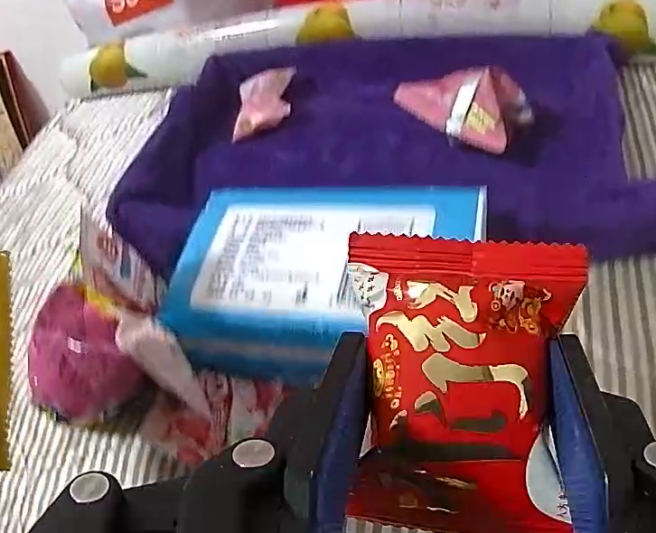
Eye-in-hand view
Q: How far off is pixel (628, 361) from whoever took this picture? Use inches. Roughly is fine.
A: around 10 inches
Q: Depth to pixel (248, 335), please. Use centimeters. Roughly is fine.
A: around 26 centimeters
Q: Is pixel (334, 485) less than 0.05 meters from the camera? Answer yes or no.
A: no
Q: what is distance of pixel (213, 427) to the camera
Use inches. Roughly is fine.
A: around 10 inches
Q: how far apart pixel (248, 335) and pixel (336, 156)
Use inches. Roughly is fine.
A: around 7 inches
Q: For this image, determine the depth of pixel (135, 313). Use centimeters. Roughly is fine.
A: around 27 centimeters
